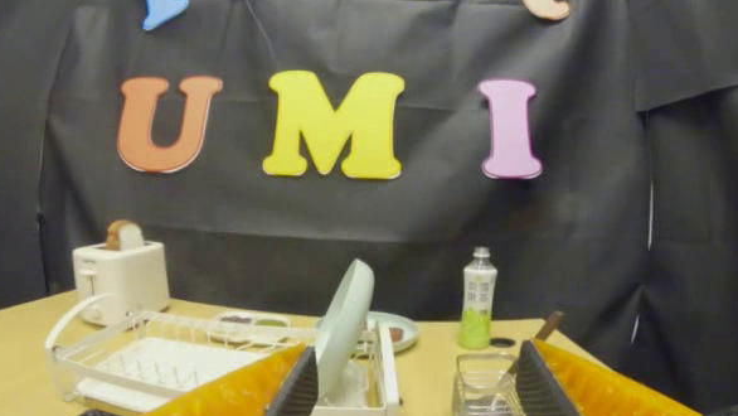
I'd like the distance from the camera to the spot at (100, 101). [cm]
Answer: 96.2 centimeters.
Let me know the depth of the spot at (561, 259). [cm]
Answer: 101.3 centimeters.
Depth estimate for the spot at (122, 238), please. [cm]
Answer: 69.3 centimeters.
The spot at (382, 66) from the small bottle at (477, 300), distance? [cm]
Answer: 73.1 centimeters.
